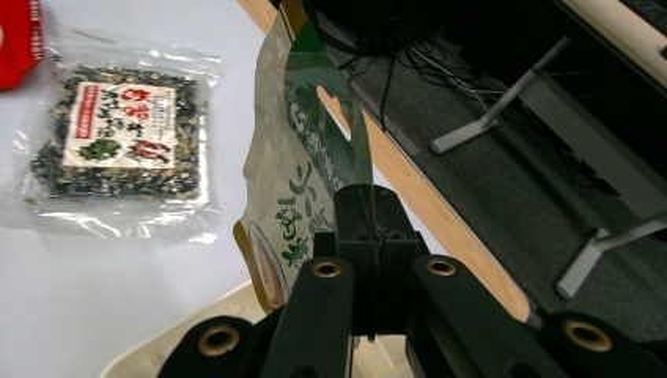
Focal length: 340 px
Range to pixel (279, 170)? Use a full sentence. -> The z-distance from the camera to pixel (279, 170) is 0.15m.
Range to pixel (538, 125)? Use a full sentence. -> The z-distance from the camera to pixel (538, 125) is 1.90m.
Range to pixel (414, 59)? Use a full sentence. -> The z-distance from the camera to pixel (414, 59) is 1.89m.
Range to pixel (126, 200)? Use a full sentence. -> The z-distance from the camera to pixel (126, 200) is 0.34m.
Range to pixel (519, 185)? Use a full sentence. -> The z-distance from the camera to pixel (519, 185) is 1.63m.
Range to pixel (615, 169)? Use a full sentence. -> The z-distance from the camera to pixel (615, 169) is 1.37m.
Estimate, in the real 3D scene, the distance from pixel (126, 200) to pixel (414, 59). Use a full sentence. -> The estimated distance from pixel (414, 59) to pixel (126, 200) is 1.85m.
